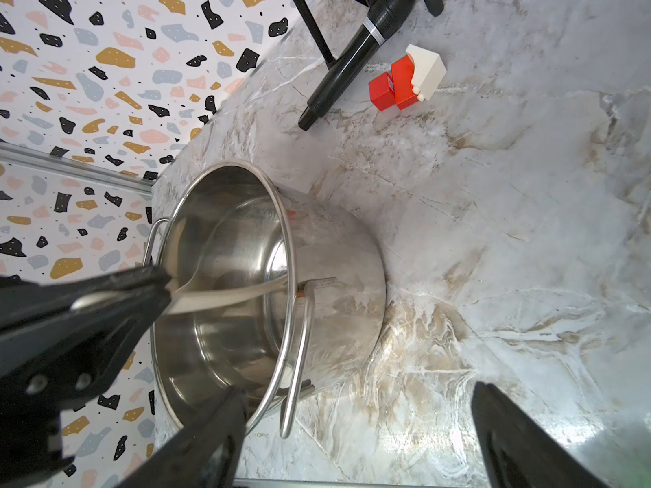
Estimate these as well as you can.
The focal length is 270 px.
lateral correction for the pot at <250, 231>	left
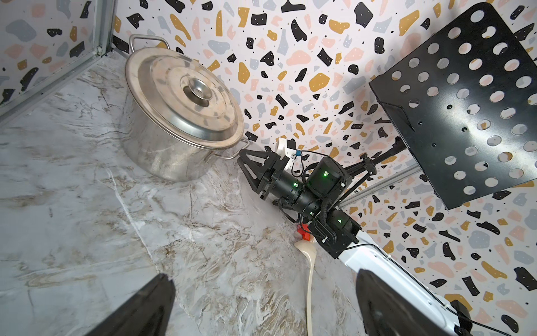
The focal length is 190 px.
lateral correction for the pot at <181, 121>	left
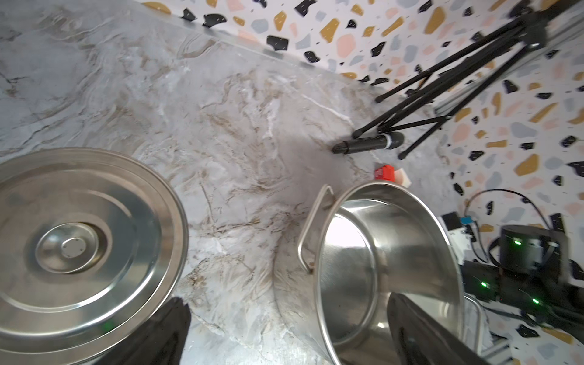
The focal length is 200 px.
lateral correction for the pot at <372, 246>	right
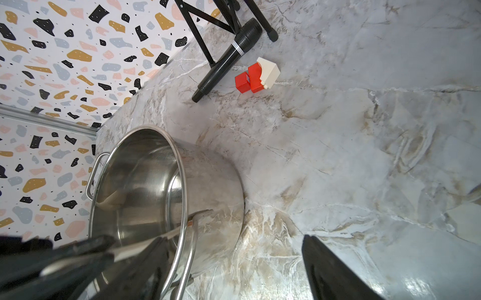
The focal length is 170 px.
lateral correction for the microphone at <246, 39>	right
